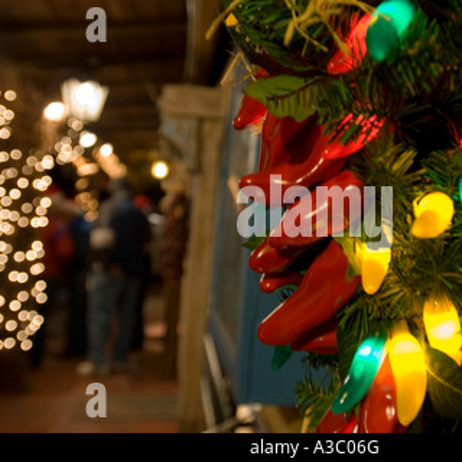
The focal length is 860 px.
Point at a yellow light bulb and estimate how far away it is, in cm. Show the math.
Location: (407, 373)
Edge pixels: (402, 321), (412, 420)
Apparent size = sqrt((412 - 402)**2 + (420 - 321)**2) = 100 px
Real size ~ 6.5 cm
Depth = focal length * real size / apparent size = 860 * 6.5 / 100 = 55.9 cm
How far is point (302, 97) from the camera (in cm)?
57.5
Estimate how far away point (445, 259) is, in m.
0.574
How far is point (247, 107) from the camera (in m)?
0.663
